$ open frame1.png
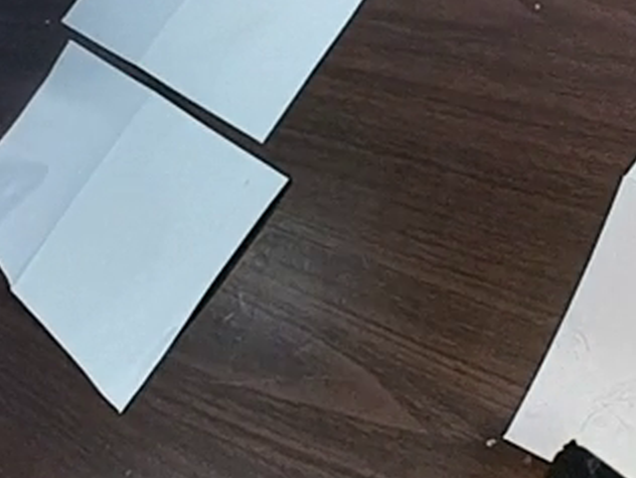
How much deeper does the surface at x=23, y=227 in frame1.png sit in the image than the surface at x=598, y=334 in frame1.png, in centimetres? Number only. 13.9
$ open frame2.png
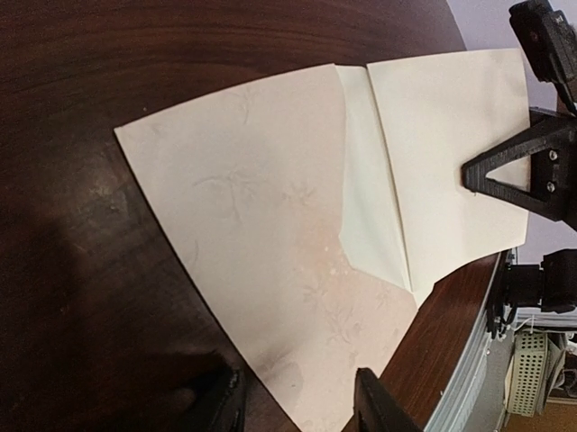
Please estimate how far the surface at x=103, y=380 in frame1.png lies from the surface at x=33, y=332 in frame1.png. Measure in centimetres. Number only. 6.0
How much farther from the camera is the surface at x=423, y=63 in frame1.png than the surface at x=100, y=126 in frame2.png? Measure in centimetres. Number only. 23.9
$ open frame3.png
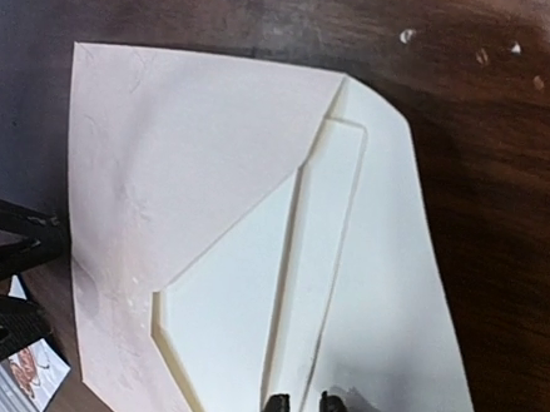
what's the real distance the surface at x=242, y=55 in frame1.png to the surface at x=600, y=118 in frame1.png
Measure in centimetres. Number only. 18.8
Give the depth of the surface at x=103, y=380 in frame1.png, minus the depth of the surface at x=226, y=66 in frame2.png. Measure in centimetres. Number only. 22.6
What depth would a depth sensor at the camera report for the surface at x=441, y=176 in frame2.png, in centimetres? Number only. 16.9
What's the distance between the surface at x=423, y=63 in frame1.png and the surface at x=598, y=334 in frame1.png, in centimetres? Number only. 14.7
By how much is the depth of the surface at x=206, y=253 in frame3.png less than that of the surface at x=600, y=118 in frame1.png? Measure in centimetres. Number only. 15.4
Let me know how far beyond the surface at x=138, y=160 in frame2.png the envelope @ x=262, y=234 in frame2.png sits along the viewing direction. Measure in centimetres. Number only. 2.8
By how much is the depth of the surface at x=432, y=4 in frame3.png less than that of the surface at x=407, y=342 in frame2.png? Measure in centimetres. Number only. 10.5
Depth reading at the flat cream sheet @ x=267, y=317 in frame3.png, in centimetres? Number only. 10.7
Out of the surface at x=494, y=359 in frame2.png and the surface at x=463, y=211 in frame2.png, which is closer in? surface at x=463, y=211 in frame2.png
